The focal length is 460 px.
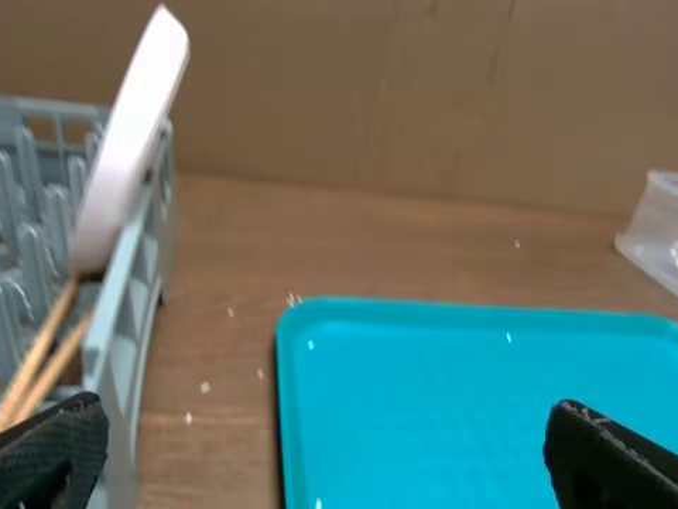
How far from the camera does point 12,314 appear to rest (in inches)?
8.78

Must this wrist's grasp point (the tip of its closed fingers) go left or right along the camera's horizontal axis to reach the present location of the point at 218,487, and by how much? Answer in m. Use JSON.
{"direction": "left", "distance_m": 0.062}

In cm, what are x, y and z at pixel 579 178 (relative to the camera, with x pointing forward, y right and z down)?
(69.7, 36.3, -11.4)

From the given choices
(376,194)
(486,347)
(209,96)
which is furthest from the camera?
(376,194)

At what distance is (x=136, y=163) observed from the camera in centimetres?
23.8

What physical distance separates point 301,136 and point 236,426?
0.40 meters

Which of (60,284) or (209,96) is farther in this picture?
(209,96)

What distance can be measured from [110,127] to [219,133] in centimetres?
35.3

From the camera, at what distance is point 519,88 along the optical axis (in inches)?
23.65

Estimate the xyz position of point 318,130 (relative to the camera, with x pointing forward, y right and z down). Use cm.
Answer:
(58.5, -2.6, -15.7)

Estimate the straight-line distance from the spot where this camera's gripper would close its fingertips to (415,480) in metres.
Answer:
0.20

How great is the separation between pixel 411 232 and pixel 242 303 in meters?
0.25

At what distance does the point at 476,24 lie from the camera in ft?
1.79

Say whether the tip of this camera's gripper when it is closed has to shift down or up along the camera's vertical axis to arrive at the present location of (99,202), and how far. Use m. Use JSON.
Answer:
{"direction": "up", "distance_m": 0.061}

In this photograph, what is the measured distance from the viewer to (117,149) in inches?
9.01

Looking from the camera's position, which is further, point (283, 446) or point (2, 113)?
point (2, 113)

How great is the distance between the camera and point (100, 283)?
300 millimetres

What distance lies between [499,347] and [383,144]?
12.72 inches

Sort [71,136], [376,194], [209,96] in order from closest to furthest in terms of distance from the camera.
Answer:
[71,136] < [209,96] < [376,194]

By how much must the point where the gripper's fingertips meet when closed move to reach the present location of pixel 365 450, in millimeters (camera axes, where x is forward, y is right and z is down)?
(185, 19, 86)

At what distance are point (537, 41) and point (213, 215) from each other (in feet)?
1.47

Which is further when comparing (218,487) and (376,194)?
(376,194)

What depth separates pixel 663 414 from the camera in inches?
14.00

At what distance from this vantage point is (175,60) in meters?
0.25

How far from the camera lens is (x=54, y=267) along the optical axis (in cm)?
32.2

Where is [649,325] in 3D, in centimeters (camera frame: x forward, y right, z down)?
(44.7, 30.0, 6.9)

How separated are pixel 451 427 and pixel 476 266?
0.24 meters
